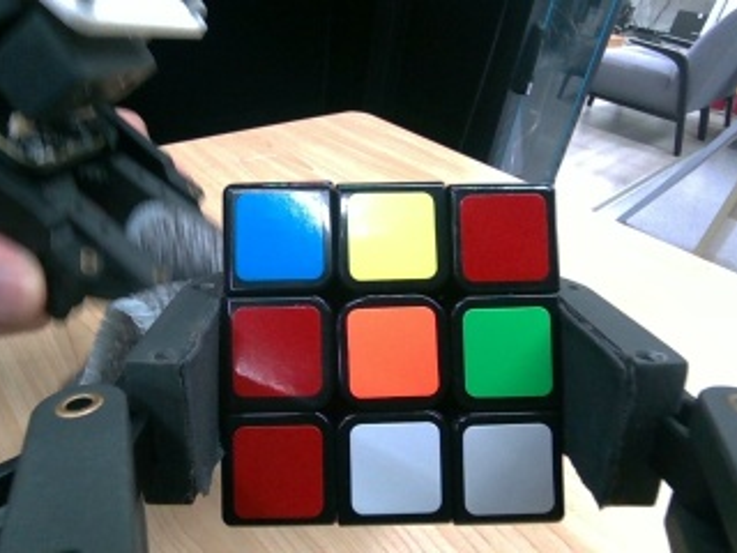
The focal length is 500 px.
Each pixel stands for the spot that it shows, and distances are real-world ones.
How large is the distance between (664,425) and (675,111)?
3.209 m

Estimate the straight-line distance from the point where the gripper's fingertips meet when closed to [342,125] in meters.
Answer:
0.578

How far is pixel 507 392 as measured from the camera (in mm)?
86

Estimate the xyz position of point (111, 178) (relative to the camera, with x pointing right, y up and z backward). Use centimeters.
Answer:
(-9.5, 3.6, -17.9)

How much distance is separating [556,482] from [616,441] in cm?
1.8

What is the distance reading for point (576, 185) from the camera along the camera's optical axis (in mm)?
2236

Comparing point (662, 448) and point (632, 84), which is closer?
point (662, 448)

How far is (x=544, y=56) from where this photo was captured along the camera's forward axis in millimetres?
1619

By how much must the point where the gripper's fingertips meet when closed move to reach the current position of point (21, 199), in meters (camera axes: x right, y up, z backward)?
(-0.102, 0.029, -0.025)

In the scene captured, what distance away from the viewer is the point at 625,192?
7.329ft

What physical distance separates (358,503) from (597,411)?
0.041 m

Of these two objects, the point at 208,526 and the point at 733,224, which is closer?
the point at 208,526

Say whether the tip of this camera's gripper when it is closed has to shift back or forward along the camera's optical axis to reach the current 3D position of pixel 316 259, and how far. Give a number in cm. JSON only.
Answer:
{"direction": "back", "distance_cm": 2.6}

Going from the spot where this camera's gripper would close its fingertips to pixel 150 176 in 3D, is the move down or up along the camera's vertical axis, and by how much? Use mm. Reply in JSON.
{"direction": "up", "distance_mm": 47}

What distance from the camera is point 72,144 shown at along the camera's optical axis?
161 mm

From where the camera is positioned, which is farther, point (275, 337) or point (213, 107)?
point (213, 107)

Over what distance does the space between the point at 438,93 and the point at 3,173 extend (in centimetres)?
144.0

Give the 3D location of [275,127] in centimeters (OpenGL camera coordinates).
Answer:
(-11.7, 18.5, -61.6)

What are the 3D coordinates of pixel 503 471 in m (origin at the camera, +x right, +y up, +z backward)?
(0.023, -0.033, -0.086)

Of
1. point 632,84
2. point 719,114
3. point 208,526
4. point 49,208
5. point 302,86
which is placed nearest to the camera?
point 49,208

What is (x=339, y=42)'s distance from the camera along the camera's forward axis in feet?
4.562

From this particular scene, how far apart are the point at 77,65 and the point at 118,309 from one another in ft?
0.236

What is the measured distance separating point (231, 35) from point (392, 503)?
1220mm

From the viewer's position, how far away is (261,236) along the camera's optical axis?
3.37 inches

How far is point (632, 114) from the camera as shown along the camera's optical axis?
3430 millimetres

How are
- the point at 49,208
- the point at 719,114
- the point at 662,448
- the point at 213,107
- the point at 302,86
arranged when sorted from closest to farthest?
the point at 662,448, the point at 49,208, the point at 213,107, the point at 302,86, the point at 719,114

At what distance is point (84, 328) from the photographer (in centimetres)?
29.0
